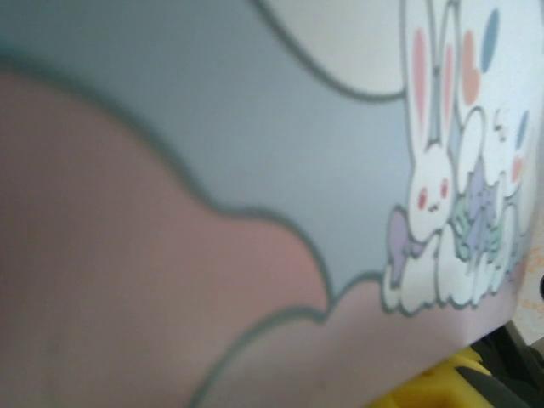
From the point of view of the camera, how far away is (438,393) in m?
0.057

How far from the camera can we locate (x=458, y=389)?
2.20 inches

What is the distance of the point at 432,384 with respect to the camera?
0.058m

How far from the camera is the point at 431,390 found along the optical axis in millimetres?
58

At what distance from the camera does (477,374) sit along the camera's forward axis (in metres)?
0.060
